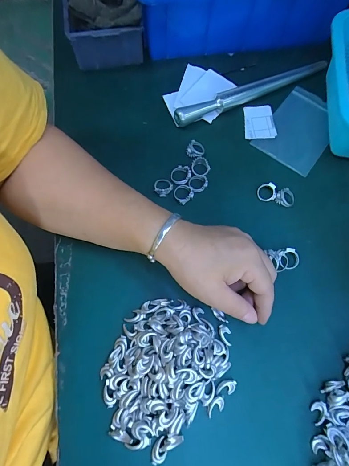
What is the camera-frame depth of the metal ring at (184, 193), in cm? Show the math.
Edges: (175, 199), (190, 188)
True size across the view ≈ 2.2 cm
Size in the image = sqrt((190 - 175)^2 + (199 - 188)^2) = 19 px
Focal length ≈ 270 px
Depth = focal length * true size / size in the image = 270 * 2.2 / 19 = 31.3 cm
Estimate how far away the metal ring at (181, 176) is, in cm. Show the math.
Edges: (170, 175), (191, 175)
True size across the view ≈ 2.4 cm
Size in the image = 191 - 170 = 21 px
Depth = focal length * true size / size in the image = 270 * 2.4 / 21 = 30.9 cm
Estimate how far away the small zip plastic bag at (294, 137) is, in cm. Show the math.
Edges: (320, 98), (276, 161)
True size across the view ≈ 10.0 cm
Size in the image = sqrt((320 - 276)^2 + (161 - 98)^2) = 77 px
Depth = focal length * true size / size in the image = 270 * 10.0 / 77 = 35.1 cm
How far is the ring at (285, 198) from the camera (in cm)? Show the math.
Edges: (286, 187), (286, 207)
True size across the view ≈ 2.3 cm
Size in the image = 207 - 187 = 20 px
Depth = focal length * true size / size in the image = 270 * 2.3 / 20 = 31.1 cm
